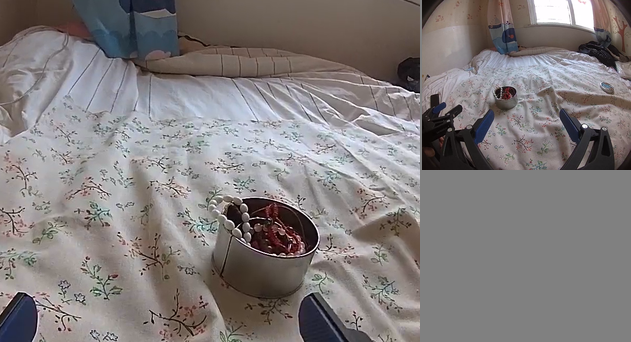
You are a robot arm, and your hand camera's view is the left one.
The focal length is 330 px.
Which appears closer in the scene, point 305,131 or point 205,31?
point 305,131

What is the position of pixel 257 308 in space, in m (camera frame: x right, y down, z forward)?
(0.044, 0.118, 0.265)

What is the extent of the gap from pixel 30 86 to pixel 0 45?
429 mm

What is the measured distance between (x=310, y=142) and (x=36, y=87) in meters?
0.575

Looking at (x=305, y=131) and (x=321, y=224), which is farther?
(x=305, y=131)

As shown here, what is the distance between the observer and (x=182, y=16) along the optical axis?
1101 millimetres

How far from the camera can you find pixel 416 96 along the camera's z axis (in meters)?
0.857

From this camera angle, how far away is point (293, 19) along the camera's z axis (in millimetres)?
1108

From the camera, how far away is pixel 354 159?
1.712 ft

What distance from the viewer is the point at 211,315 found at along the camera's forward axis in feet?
0.750

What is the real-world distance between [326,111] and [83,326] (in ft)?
2.478

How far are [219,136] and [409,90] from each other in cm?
82.9

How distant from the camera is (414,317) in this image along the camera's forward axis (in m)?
0.250

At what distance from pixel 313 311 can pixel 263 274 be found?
0.175m

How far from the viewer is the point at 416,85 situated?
0.948 meters

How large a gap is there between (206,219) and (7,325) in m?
0.306

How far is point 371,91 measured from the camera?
883 millimetres

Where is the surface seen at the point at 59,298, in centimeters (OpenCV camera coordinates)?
(-12.2, 10.3, 23.2)

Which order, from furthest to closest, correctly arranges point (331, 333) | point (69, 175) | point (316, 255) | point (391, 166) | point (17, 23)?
point (17, 23), point (391, 166), point (69, 175), point (316, 255), point (331, 333)

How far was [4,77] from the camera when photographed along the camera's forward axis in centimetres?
62.6

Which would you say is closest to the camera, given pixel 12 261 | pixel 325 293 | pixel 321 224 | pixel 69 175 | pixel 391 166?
pixel 12 261

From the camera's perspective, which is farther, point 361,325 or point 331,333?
point 361,325

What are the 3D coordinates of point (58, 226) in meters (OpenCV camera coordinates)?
(-0.157, 0.056, 0.311)
